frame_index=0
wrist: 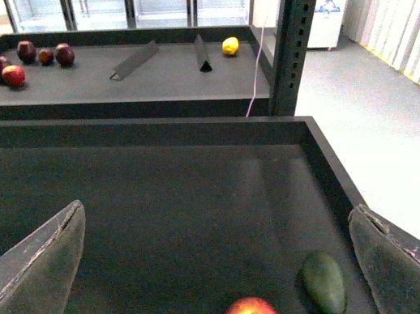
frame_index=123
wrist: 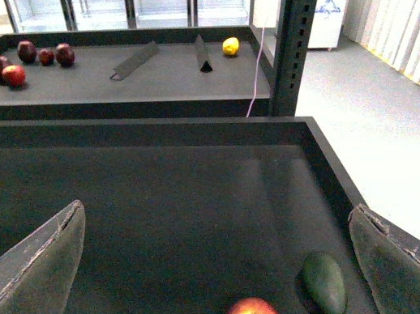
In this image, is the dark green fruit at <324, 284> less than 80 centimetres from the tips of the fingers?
Yes.
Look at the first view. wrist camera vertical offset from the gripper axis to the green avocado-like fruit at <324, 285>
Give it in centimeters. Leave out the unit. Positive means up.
-33.6
